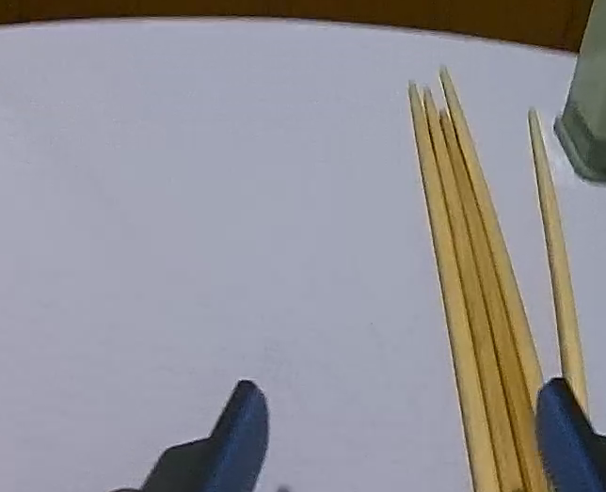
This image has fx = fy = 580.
Compared to the point at x=429, y=117, how much farther from the lens is the point at x=166, y=37 (m)? Number only.
Answer:
0.08
Compared to the point at x=66, y=227, how much farther from the lens is the point at x=554, y=40 (m)? Number only.
Answer:
1.10
Compared to the point at x=589, y=373, how much farther from the lens is the point at x=599, y=220 (m)? Number only.
Answer:
0.06
Where along the depth axis is the point at x=429, y=261, counting from the camera (m)? Number only.
Answer:
0.22
Using depth, how far is the point at x=554, y=40 from the point at x=166, y=37 (m)? Number only.
Answer:
1.28
